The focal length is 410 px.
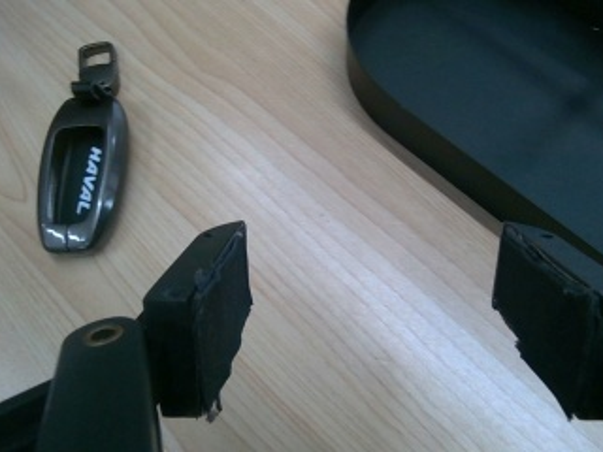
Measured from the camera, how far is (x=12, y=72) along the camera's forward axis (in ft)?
0.872

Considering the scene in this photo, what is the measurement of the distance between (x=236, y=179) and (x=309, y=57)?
3.70 inches

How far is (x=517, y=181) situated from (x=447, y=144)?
49 millimetres

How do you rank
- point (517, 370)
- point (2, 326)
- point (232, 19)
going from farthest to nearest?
point (232, 19), point (2, 326), point (517, 370)

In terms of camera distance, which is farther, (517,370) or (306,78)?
(306,78)

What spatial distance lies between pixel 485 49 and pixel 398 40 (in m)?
0.054

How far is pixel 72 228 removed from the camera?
0.203 m

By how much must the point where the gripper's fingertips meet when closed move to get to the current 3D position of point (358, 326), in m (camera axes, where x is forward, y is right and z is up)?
(0.076, 0.008, -0.040)

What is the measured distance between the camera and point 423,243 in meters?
0.200

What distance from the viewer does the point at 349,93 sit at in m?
0.240

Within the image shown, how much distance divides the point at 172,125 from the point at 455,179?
16.0cm

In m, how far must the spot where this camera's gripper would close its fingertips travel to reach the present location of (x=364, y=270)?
0.088

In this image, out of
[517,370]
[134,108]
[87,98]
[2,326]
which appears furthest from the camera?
[134,108]

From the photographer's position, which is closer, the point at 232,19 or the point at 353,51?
the point at 353,51

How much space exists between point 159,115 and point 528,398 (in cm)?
23.9

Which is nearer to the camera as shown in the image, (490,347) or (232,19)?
(490,347)

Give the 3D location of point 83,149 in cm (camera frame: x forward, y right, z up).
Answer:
(21.7, -11.0, 3.9)

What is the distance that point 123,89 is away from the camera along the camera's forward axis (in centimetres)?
25.4

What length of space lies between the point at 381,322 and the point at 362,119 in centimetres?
11.5

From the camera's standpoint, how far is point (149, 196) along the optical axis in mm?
223

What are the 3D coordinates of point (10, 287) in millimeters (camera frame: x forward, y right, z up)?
(210, -140, -30)

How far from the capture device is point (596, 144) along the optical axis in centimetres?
21.2

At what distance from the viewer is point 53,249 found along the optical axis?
0.668 feet

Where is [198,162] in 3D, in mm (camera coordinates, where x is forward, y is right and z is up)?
(229, -55, 34)

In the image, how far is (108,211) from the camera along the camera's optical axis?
8.31 inches

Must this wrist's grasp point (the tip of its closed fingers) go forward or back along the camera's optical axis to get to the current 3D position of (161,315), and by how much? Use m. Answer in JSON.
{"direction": "back", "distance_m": 0.042}

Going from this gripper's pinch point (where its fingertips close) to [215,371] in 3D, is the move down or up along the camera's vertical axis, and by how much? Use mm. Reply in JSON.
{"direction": "down", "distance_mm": 20}
